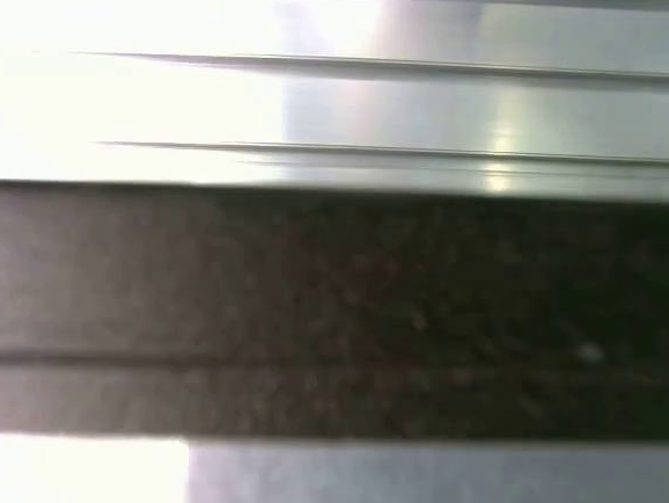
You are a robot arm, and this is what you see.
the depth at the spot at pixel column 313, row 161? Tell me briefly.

Roughly 0.206 m.

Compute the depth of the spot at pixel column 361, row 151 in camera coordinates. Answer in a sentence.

That's 0.208 m.

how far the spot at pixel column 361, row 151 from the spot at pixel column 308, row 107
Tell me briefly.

Around 0.031 m.

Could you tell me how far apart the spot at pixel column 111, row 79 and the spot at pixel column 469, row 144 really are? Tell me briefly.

Best guess: 0.164 m.

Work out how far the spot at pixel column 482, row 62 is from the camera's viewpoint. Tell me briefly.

Approximately 0.207 m.

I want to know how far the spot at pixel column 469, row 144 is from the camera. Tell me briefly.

Around 0.211 m.

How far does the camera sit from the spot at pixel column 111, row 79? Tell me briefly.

0.203 m or so.

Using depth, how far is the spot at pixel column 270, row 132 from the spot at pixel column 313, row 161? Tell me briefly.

0.024 m or so.

